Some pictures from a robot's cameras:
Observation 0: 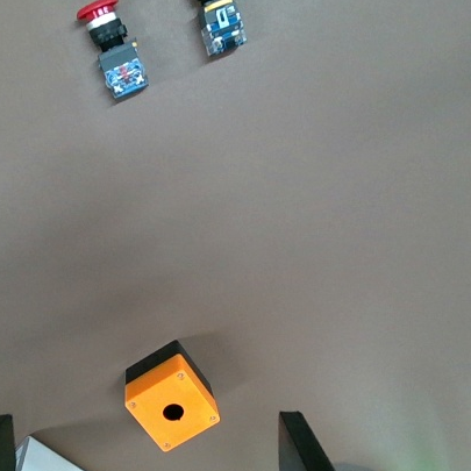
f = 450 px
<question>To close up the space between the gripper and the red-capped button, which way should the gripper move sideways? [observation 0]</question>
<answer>left</answer>
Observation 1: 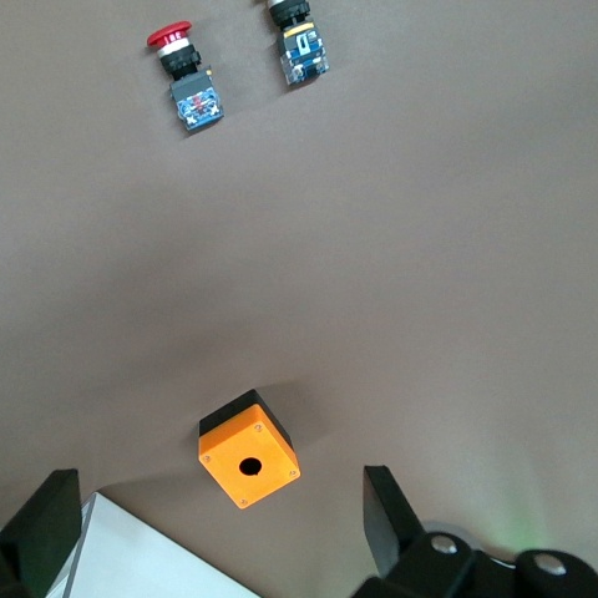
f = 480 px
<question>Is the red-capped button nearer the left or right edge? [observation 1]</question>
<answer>left</answer>
